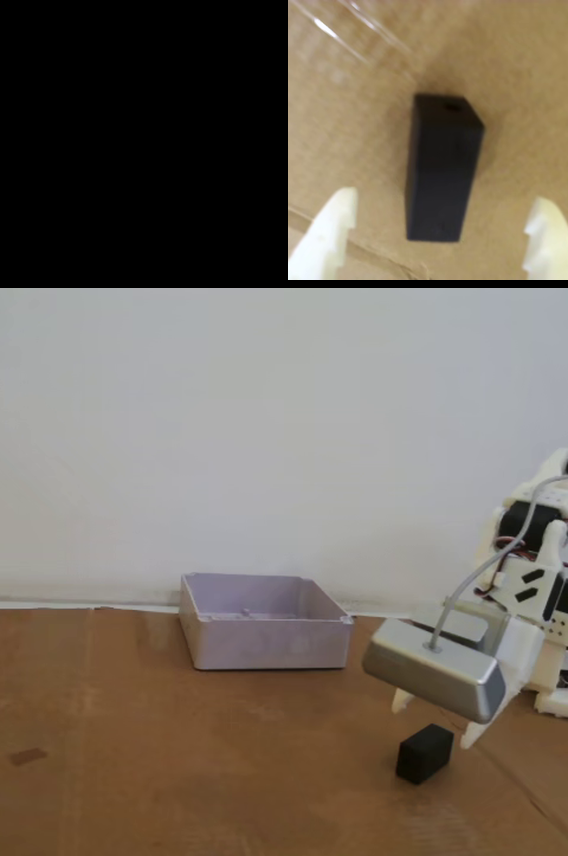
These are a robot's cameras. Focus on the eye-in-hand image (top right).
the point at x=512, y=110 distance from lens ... 13.8 cm
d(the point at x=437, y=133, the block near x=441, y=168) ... 1.0 cm
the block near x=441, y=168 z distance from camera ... 12.3 cm
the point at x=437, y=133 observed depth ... 11.8 cm
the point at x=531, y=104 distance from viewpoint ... 13.7 cm
